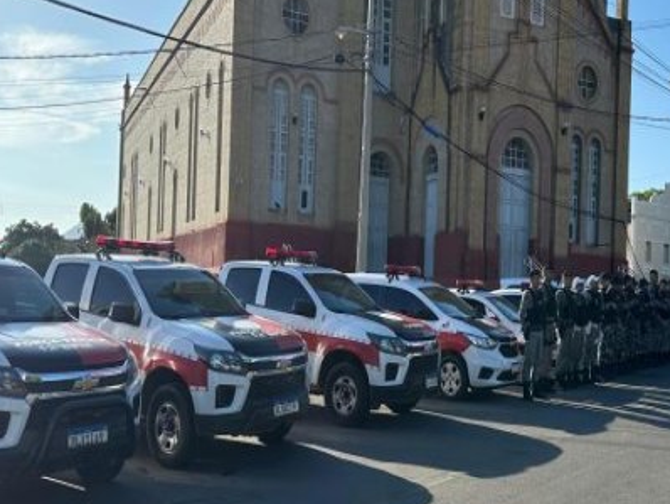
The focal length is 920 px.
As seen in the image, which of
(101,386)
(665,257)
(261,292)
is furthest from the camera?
(665,257)

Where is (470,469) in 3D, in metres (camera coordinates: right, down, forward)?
(1.29, 2.07, 8.68)

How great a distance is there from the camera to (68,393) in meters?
6.98

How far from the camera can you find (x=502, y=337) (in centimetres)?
1349

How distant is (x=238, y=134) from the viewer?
28.7 metres

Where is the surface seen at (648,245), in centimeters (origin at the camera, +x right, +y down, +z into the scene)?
(1724, -36, 4914)

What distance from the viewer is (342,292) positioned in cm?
1215

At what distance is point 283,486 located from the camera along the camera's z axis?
26.5 feet

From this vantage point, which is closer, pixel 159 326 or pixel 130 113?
pixel 159 326

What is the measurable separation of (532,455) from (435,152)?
22.1m

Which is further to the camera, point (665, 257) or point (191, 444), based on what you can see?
point (665, 257)

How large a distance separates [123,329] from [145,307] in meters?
0.33

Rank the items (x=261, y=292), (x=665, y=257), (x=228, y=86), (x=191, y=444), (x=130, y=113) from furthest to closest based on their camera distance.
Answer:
(x=130, y=113)
(x=665, y=257)
(x=228, y=86)
(x=261, y=292)
(x=191, y=444)

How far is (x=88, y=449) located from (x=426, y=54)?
2542 cm

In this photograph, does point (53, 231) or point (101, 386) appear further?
point (53, 231)

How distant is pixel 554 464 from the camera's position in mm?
8902

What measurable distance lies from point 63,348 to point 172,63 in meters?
35.6

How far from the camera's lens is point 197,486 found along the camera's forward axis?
8094 mm

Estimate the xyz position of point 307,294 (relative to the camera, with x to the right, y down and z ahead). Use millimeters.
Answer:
(-345, 533, 11729)

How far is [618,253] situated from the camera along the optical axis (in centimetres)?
3403

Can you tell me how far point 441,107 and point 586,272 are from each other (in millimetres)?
8548

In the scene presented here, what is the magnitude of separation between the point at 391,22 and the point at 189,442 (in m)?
25.5

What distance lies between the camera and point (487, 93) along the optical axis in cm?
2898
